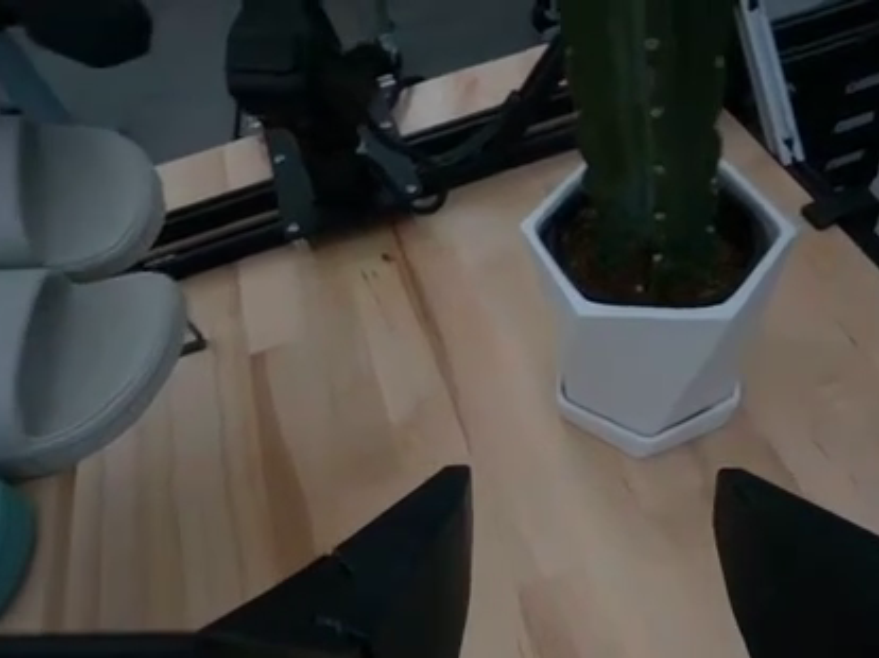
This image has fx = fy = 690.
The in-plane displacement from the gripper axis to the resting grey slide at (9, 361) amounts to 24 cm to the left and 4 cm down.
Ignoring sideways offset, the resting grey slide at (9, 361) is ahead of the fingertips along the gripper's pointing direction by 19 cm.
